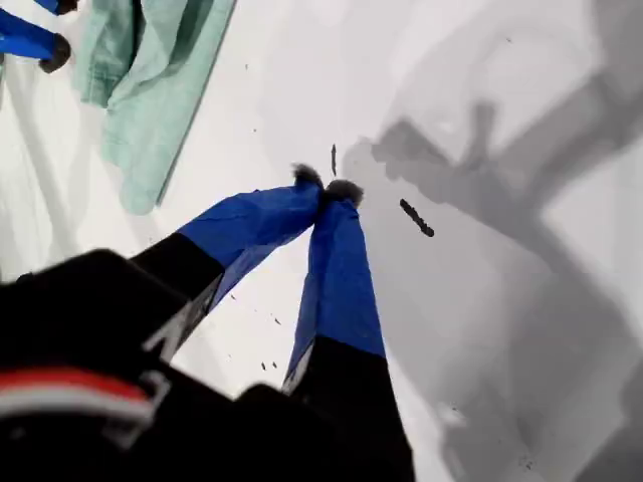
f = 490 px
Need depth of the point at (x=456, y=215) from the camera.
1: 1.5 in
2: 12.2 in
3: 3.0 in
4: 6.0 in
4
How far away from the viewer does the point at (x=573, y=127) sit?
1: 17.1 in
2: 9.2 in
3: 2.6 in
4: 4.9 in
4
Compute the norm of the vector from the point at (x=233, y=123) to the point at (x=223, y=99). Answer in inches.
0.5 in.
